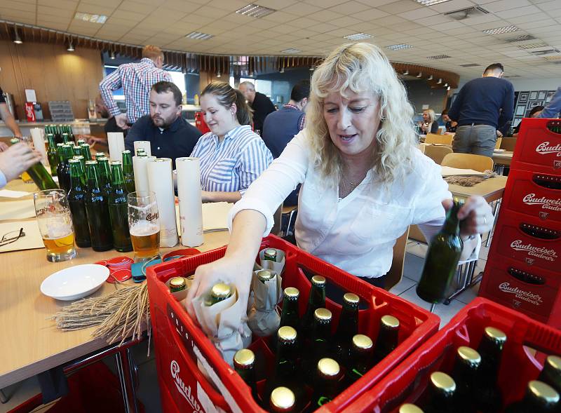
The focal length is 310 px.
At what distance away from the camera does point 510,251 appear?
6.95 feet

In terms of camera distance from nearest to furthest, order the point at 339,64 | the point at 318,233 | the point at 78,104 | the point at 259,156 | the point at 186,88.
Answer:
1. the point at 339,64
2. the point at 318,233
3. the point at 259,156
4. the point at 78,104
5. the point at 186,88

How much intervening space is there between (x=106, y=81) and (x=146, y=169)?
2952 mm

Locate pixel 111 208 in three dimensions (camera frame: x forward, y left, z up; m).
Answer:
(1.02, 0.56, -0.01)

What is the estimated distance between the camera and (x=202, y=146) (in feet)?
7.25

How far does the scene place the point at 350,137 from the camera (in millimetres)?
1053

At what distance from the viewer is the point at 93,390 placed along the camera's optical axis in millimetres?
1188

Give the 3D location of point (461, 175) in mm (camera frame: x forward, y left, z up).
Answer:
(2438, -1413, 241)

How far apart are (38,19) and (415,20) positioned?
24.0 ft

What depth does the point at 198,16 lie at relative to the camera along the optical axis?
19.7ft

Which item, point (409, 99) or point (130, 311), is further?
point (409, 99)

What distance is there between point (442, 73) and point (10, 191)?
14264 millimetres

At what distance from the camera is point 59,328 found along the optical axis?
708mm

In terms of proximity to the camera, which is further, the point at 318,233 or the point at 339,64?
the point at 318,233

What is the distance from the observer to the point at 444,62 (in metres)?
10.4

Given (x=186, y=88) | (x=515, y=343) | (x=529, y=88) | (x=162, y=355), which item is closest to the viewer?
(x=515, y=343)

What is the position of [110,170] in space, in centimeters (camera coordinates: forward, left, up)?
(107, 58, 12)

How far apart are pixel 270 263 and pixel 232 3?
5.83 m

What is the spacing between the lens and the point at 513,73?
12.0 metres

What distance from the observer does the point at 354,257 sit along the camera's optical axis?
116 centimetres

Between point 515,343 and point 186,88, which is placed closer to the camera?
point 515,343

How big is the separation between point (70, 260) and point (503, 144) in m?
6.52

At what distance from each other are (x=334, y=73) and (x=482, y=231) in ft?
2.08
